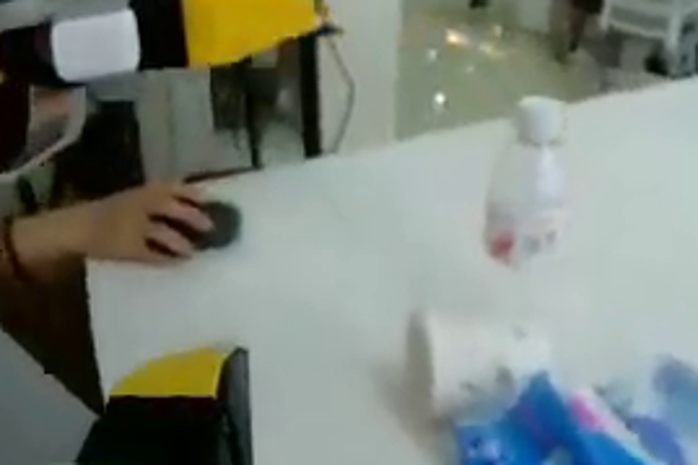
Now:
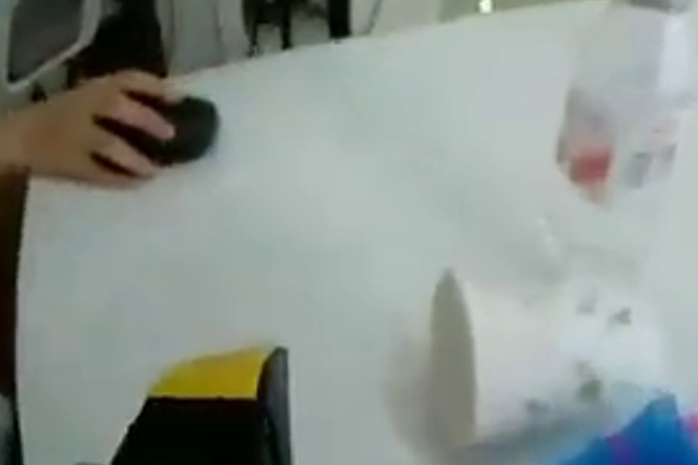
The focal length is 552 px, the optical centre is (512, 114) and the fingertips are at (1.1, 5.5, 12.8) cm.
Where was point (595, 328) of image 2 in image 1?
[510, 340]
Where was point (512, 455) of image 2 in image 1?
[459, 418]
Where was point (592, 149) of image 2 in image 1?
[502, 235]
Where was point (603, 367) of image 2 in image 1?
[513, 363]
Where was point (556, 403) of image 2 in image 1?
[484, 386]
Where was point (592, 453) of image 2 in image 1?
[508, 415]
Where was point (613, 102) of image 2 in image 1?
[512, 206]
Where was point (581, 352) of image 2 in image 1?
[498, 354]
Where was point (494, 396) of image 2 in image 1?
[445, 382]
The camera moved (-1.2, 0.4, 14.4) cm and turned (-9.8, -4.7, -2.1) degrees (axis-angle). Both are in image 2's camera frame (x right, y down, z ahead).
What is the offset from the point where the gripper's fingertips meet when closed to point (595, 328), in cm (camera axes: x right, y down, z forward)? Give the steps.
Same point in image 1: (510, 340)
Lens distortion: too large to triangulate
Depth by eye ≈ 18.7 cm
Right of the camera ≈ 3.0 cm
Down from the camera ≈ 7.8 cm
Offset = (right, down, depth) - fingertips = (3.0, 7.8, 18.7) - (1.1, 5.5, 12.8) = (1.9, 2.3, 5.9) cm
If I closed now, would that point be between the fingertips? no
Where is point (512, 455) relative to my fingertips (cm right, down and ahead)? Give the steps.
Same point in image 1: (459, 418)
Lens distortion: noticeable, but triangulation still works here
Corrected for the turn = (459, 418) rotated by (9.8, 4.7, 2.1) degrees = (498, 302)
Disparity in y = 302 - 455 = -153 px
Pixels from centre = 302 - 114 = 188 px
Depth = (focal length · move down - pixels from centre · move ahead) / disparity = (552 · 0.4 - 188 · 14.4) / (-153) = (220.8 - 2707.2) / (-153) = -2486.4 / (-153) = 16.3 cm
Right of the camera ≈ 0.0 cm
Down from the camera ≈ 11.7 cm
Offset = (right, down, depth) - fingertips = (0.0, 11.7, 16.3) - (1.1, 5.5, 12.8) = (-1.1, 6.2, 3.5) cm
If I closed now, would that point be between the fingertips? no
